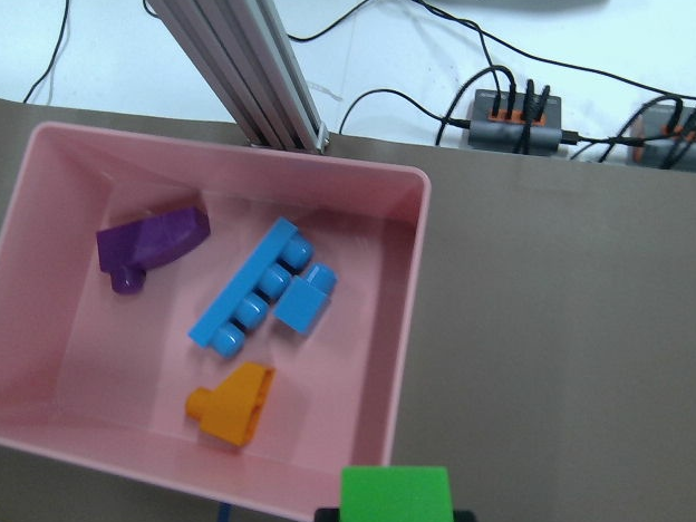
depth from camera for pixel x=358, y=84 About 0.616 m
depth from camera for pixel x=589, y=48 About 0.584 m
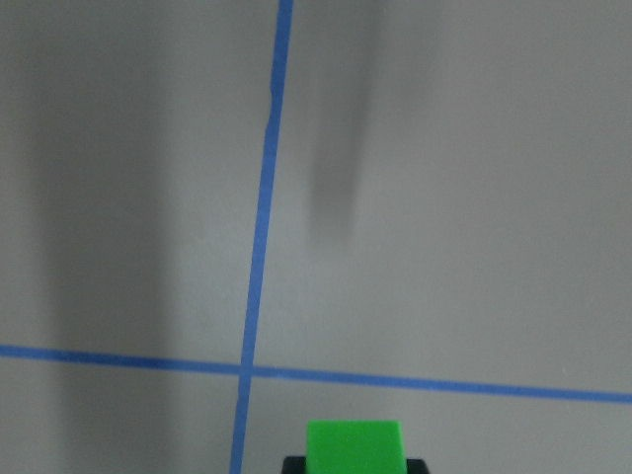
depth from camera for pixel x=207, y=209 About 0.343 m
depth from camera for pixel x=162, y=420 About 0.385 m
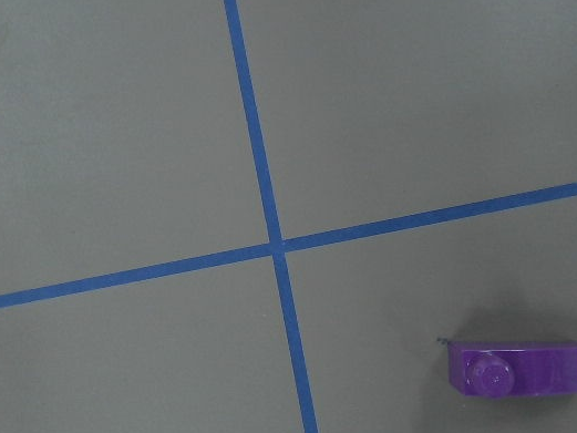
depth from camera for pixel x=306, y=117 About 0.406 m
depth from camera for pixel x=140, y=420 About 0.391 m
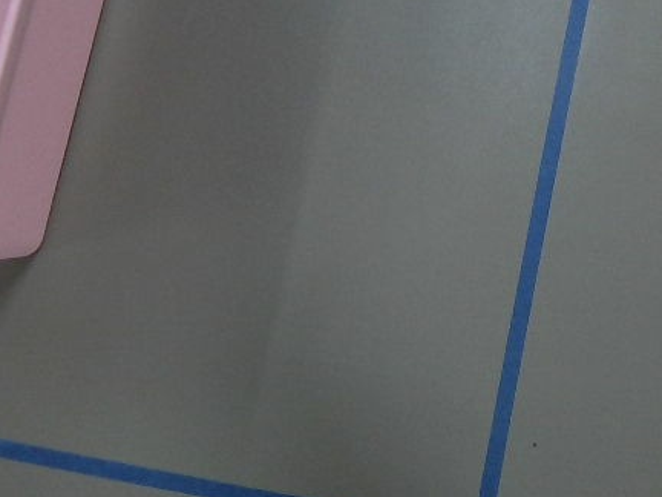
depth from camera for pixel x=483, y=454 About 0.397 m
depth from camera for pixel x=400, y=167 About 0.406 m
